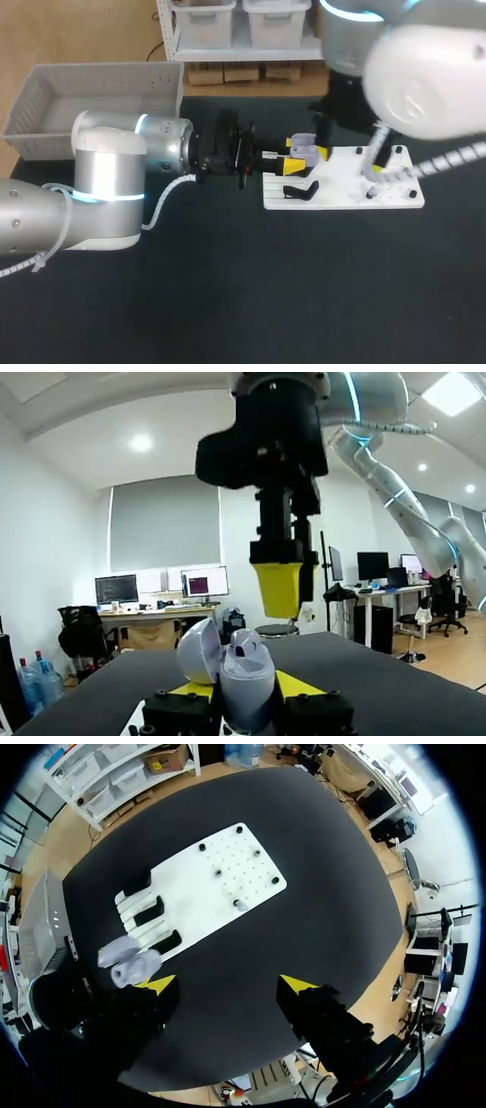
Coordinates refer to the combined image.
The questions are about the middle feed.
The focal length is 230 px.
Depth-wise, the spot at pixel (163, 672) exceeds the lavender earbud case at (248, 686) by 0.36 m.
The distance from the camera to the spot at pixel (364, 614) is 2.28 m.
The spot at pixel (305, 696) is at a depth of 0.08 m.
